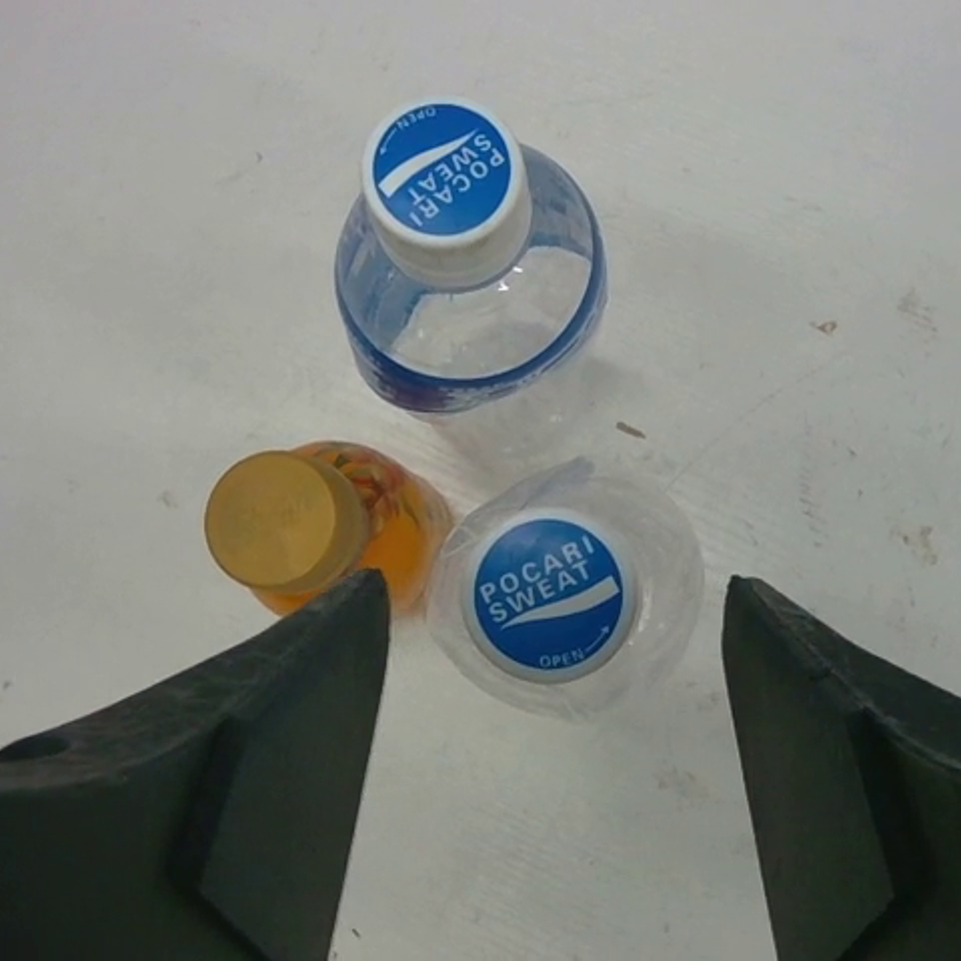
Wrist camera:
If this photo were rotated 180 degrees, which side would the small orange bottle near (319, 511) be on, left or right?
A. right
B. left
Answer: A. right
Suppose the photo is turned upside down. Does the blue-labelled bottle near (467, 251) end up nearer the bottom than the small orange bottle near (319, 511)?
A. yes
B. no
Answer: A. yes
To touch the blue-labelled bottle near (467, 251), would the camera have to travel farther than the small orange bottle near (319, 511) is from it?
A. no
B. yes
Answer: A. no
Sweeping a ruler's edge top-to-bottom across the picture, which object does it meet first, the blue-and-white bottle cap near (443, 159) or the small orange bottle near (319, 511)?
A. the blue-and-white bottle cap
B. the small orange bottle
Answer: A. the blue-and-white bottle cap
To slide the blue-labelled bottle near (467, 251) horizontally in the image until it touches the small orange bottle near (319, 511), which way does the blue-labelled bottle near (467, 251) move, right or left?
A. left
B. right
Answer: A. left
